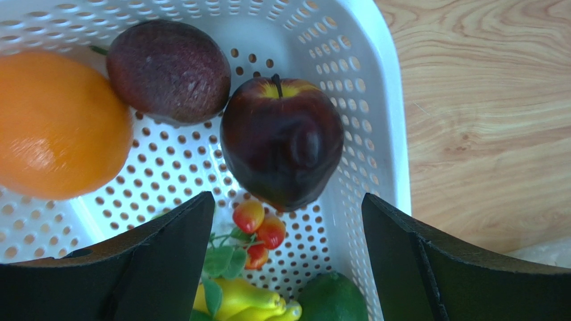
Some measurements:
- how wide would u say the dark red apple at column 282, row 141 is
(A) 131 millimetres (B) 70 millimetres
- (B)
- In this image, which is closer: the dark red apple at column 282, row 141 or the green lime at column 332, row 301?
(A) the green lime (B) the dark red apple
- (B)
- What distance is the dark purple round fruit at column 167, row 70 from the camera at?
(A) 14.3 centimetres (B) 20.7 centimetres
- (A)
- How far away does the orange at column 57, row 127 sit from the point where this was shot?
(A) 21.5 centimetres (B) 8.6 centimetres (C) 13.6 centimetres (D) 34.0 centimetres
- (C)
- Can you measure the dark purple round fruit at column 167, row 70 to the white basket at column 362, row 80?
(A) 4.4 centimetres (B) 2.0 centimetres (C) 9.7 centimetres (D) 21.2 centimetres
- (C)
